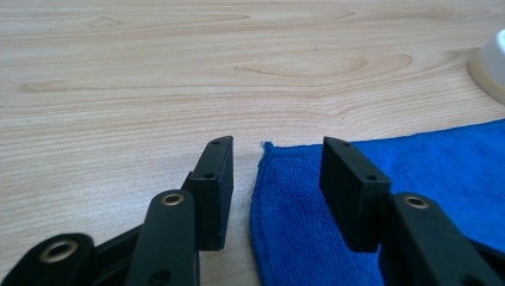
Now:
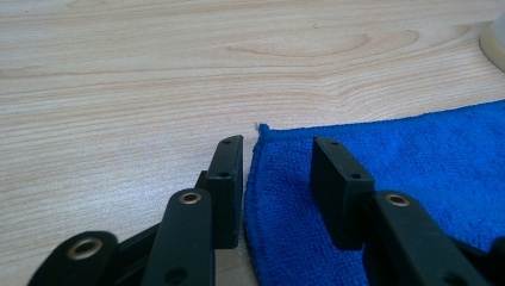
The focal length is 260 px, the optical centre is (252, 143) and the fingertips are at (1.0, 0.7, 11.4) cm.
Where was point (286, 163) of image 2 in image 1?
[288, 177]
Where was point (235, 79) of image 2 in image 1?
[241, 97]
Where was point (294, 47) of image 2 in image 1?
[297, 68]
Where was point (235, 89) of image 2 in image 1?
[241, 107]
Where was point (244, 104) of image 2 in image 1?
[250, 120]
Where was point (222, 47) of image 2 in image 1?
[230, 66]
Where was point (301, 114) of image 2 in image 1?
[303, 132]
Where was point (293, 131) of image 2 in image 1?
[295, 148]
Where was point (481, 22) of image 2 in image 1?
[470, 48]
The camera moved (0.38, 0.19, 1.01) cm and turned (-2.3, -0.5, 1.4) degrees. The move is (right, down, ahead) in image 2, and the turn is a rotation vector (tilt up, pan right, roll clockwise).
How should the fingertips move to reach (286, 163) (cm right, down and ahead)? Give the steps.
In image 1: (288, 177)
Lens distortion: small
Corrected for the turn = (288, 177) rotated by (2.3, 0.5, -1.4) degrees = (291, 166)
Parallax in x = 291 - 286 = 5 px, too small to triangulate
Depth by eye ≈ 10.8 cm
Right of the camera = (x - centre x) · depth / focal length = (286 - 252) · 10.8 / 260 = 1.4 cm
Down from the camera = (y - centre y) · depth / focal length = (163 - 143) · 10.8 / 260 = 0.8 cm
From the fingertips = (right, down, depth) - fingertips = (1.4, 0.8, 10.8) - (1.0, 0.7, 11.4) = (0.4, 0.1, -0.6) cm
Between the fingers? yes
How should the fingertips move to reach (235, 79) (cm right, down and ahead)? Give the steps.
In image 1: (241, 97)
Lens distortion: small
Corrected for the turn = (241, 97) rotated by (2.3, 0.5, -1.4) degrees = (242, 86)
Parallax in x = 242 - 235 = 7 px, too small to triangulate
Depth by eye ≈ 14.4 cm
Right of the camera = (x - centre x) · depth / focal length = (235 - 252) · 14.4 / 260 = -0.9 cm
Down from the camera = (y - centre y) · depth / focal length = (79 - 143) · 14.4 / 260 = -3.5 cm
From the fingertips = (right, down, depth) - fingertips = (-0.9, -3.5, 14.4) - (1.0, 0.7, 11.4) = (-1.9, -4.2, 3.0) cm
Between the fingers? no
